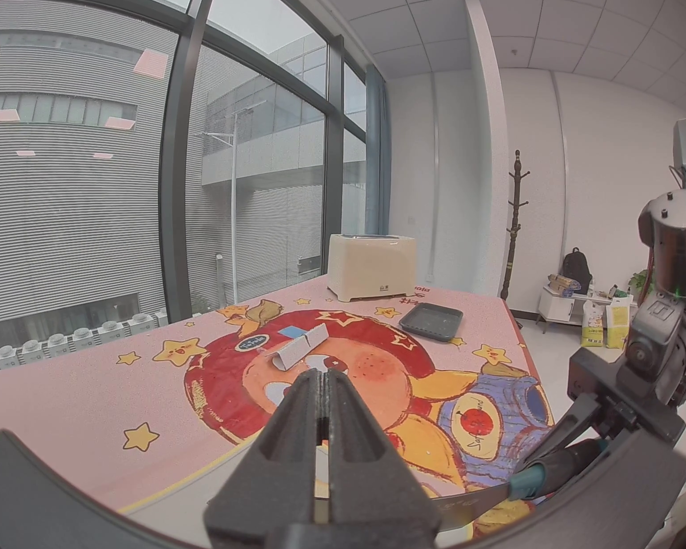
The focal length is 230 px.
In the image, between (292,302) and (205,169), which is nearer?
(292,302)

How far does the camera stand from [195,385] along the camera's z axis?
237 millimetres

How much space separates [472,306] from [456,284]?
2316 millimetres

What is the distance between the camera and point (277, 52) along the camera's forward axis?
1214 millimetres

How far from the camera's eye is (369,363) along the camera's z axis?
0.334 meters

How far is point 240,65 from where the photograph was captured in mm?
1004

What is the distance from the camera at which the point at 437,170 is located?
2.460m

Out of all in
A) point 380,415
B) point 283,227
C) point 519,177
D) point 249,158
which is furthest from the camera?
point 519,177

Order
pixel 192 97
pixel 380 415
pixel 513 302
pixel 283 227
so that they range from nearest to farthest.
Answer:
pixel 380 415, pixel 192 97, pixel 283 227, pixel 513 302

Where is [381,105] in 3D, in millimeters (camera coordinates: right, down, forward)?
(510, -1970, 2326)

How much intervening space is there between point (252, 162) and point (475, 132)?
238.5cm

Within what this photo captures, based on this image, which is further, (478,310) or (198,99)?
(198,99)

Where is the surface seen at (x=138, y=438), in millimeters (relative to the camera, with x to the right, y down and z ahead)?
(-186, 163, 142)

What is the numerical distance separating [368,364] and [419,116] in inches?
118.16

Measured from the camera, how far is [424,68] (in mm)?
2079

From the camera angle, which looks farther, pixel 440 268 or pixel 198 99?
pixel 440 268

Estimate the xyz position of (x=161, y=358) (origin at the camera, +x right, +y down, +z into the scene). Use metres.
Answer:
(-0.258, 0.129, 0.268)

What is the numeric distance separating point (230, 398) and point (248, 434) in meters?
0.059

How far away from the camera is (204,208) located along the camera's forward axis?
1.054m

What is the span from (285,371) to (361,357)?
0.389 feet

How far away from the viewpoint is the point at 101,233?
655mm

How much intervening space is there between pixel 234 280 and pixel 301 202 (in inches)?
33.25

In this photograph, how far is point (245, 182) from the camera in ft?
4.164
